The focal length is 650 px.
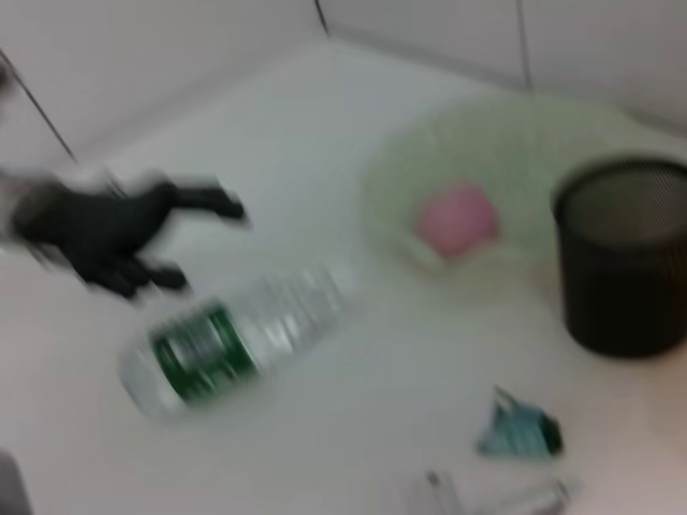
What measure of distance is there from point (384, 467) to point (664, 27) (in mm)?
389

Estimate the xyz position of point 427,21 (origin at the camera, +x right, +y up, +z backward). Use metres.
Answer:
(0.089, 0.274, -0.756)

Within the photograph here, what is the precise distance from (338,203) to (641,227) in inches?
11.20

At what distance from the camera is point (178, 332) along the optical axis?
44.0 centimetres

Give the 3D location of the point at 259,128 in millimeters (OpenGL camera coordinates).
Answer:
(-106, 151, -753)

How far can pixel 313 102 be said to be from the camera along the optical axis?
764 millimetres

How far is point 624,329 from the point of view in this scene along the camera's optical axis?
0.383 m

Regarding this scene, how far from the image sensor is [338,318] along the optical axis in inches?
19.17

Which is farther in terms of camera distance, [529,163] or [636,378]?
[529,163]

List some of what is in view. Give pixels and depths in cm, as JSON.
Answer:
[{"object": "bottle", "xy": [232, 341], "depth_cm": 44.4}]

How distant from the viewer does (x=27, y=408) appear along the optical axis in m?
0.510

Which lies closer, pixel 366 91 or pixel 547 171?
pixel 547 171

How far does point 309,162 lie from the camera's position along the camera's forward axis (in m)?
0.668

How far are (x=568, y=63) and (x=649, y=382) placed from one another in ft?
1.119

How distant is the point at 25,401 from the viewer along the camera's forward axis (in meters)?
0.516

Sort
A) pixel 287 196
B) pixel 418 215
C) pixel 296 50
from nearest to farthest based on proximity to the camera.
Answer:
pixel 418 215 → pixel 287 196 → pixel 296 50

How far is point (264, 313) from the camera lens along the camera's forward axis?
1.545 ft

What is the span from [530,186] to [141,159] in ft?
1.531
